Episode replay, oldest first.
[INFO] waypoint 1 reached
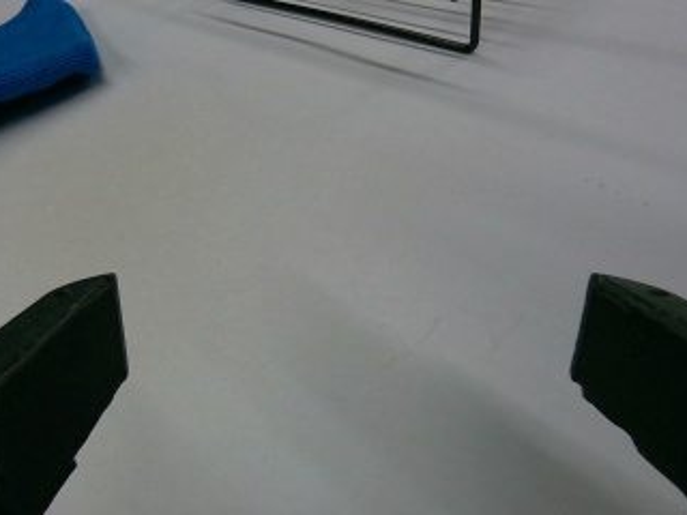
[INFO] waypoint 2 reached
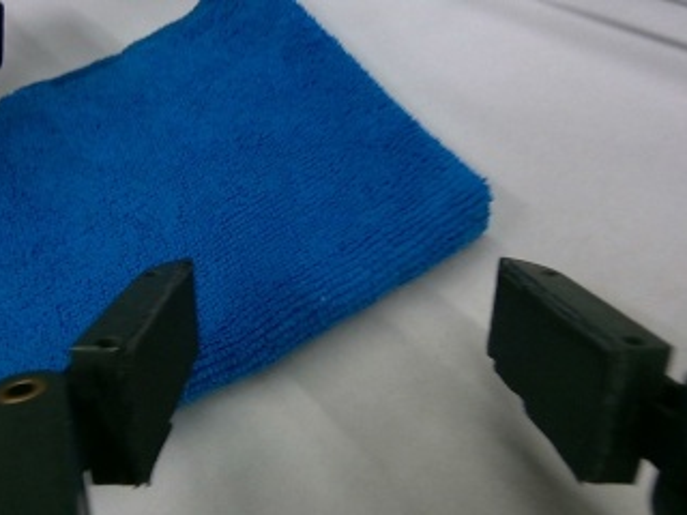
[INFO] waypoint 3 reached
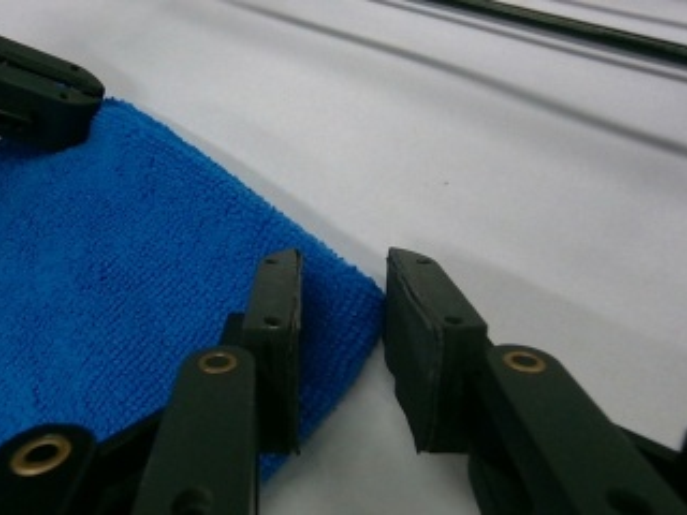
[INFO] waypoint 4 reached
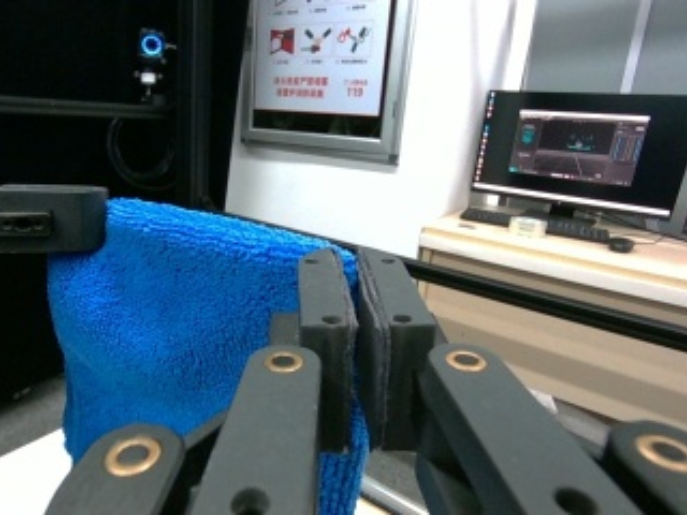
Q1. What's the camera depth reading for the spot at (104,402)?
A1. 18.8 centimeters.

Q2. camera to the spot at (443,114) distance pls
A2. 149.0 centimeters.

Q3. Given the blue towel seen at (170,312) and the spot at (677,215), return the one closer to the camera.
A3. The blue towel seen at (170,312).

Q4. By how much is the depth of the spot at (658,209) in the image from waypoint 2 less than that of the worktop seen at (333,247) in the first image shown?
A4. 4.2 centimeters.

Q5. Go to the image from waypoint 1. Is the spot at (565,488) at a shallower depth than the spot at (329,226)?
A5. Yes.

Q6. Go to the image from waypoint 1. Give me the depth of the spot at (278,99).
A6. 24.1 centimeters.

